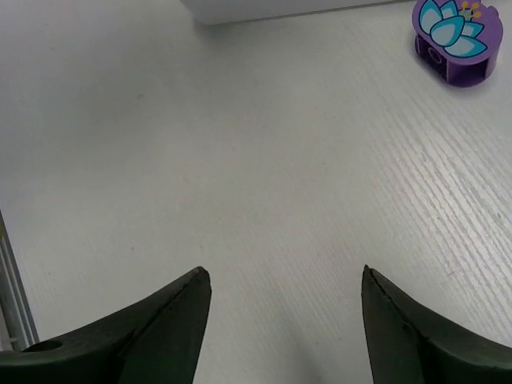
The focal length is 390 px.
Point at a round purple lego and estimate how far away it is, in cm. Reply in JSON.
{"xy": [455, 27], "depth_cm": 24.8}
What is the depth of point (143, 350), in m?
0.089
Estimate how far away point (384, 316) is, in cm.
11.2
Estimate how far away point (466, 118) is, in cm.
26.9
